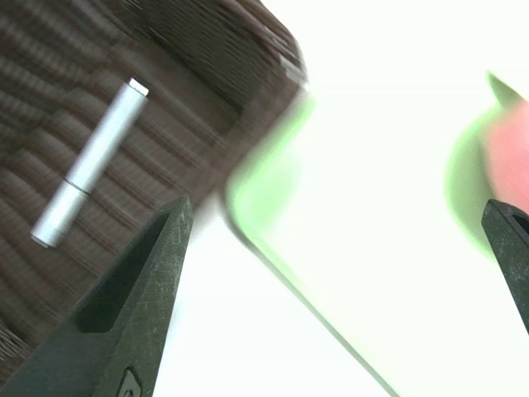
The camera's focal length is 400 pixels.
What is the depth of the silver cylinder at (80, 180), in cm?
30.1
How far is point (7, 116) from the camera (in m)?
0.286
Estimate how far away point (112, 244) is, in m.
0.290
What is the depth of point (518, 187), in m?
0.229
